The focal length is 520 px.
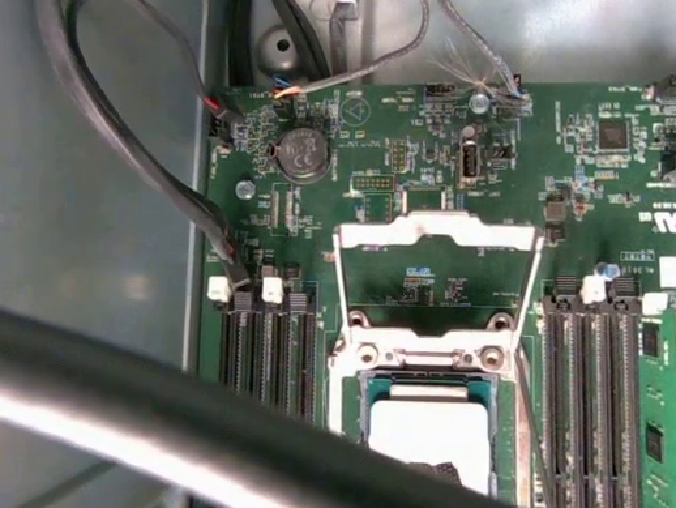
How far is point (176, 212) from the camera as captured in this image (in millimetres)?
195

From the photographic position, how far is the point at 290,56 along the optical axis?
0.755 feet

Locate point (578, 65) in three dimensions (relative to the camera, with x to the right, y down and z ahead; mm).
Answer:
(104, -81, 214)

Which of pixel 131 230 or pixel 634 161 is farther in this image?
pixel 634 161

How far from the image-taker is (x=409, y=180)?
20.5 cm

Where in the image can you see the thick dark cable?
[146, 430]

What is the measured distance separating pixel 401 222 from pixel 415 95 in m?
0.083

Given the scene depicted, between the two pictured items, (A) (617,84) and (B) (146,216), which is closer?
(B) (146,216)

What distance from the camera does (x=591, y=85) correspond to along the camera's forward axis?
7.79 inches

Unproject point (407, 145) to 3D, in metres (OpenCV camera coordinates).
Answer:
(0.028, -0.044, 0.206)

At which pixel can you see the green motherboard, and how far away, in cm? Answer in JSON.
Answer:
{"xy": [380, 167], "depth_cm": 20.7}

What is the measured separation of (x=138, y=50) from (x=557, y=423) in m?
0.194

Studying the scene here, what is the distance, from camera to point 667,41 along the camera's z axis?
8.22 inches

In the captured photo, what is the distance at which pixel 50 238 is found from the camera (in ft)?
0.416

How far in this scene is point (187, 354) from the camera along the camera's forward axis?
0.670ft

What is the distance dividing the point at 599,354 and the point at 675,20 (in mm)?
148

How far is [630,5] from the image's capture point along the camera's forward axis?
21.2cm

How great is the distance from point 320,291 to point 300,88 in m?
0.078

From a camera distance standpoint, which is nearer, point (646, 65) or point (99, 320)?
point (99, 320)
